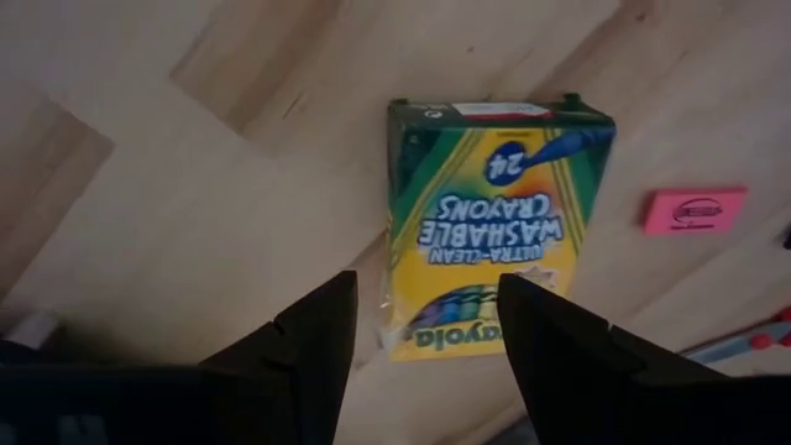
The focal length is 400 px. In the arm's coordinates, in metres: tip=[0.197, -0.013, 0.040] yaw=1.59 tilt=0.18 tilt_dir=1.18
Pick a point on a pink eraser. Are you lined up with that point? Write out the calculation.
Pink eraser: at (687, 210)
Going straight down, the gripper lands at: (411, 243)
Error right in the image ≈ 0.132 m
Error up in the image ≈ -0.006 m (measured in the arm's xy plane; from this camera angle, the point appears above the landing spot)
Image right, in the arm's axes = (cos(yaw), sin(yaw)) = (cos(1.59), sin(1.59)) = (-0.019, 1.000)
Image up, in the arm's axes = (-sin(yaw), cos(yaw)) = (-1.000, -0.019)
Move = error right × image right + error up × image up = 0.132 × (-0.019, 1.000) + (-0.006) × (-1.000, -0.019) = (0.003, 0.132) m
Goal = tip + move = (0.197, -0.013) + (0.003, 0.132) = (0.200, 0.119) m
Length of the move = √(0.003² + 0.132²) = 0.132 m
Lined up (within 0.02 m)? 0.132 ≥ 0.02, so no
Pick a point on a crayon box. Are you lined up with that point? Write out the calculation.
Crayon box: at (496, 165)
Going straight down, the gripper lands at: (411, 243)
Error right in the image ≈ 0.028 m
Error up in the image ≈ 0.027 m
Image right, in the arm's axes = (cos(yaw), sin(yaw)) = (cos(1.59), sin(1.59)) = (-0.019, 1.000)
Image up, in the arm's axes = (-sin(yaw), cos(yaw)) = (-1.000, -0.019)
Move = error right × image right + error up × image up = 0.028 × (-0.019, 1.000) + 0.027 × (-1.000, -0.019) = (-0.028, 0.027) m
Goal = tip + move = (0.197, -0.013) + (-0.028, 0.027) = (0.169, 0.014) m
Length of the move = √((-0.028)² + 0.027²) = 0.039 m
Lined up (within 0.02 m)? 0.039 ≥ 0.02, so no
